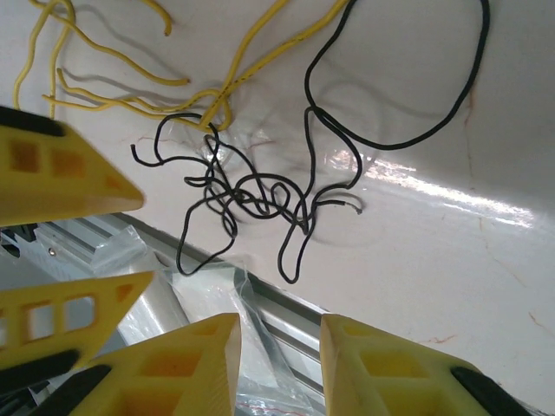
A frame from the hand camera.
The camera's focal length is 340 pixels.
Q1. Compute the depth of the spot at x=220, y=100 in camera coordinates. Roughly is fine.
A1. approx. 0.15 meters

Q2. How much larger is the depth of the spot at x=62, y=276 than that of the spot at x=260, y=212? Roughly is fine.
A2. approx. 0.19 meters

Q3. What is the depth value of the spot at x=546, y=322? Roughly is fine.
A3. approx. 0.13 meters

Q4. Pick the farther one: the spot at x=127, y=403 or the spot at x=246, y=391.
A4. the spot at x=246, y=391

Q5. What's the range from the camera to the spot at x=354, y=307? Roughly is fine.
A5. approx. 0.17 meters

